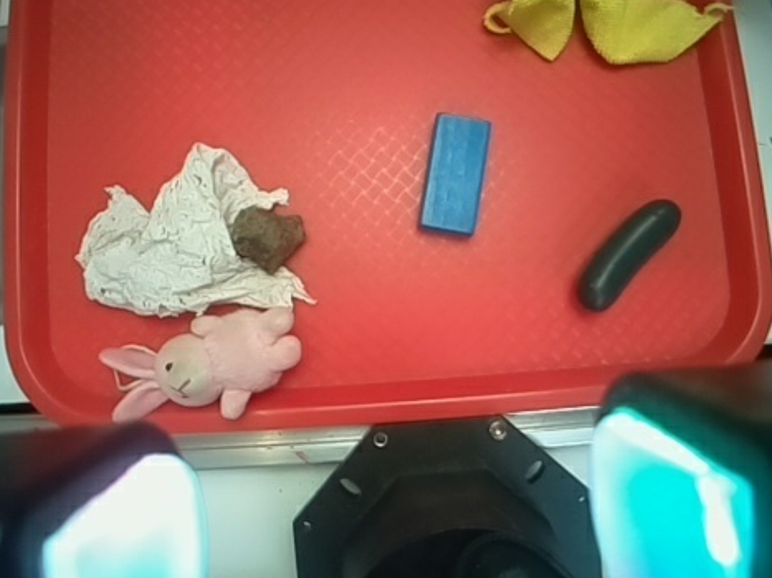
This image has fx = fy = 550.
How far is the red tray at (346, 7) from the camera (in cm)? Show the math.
Physical size ≈ 40.3 cm
Opposite edges: (5, 178), (750, 121)
Size in pixels = sqrt((750 - 5)^2 + (178 - 121)^2) = 747 px
Depth = focal length * physical size / size in pixels = 550 * 40.3 / 747 = 29.7 cm
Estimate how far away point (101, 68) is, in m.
0.296
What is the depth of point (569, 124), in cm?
30.0
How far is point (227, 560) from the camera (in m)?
0.276
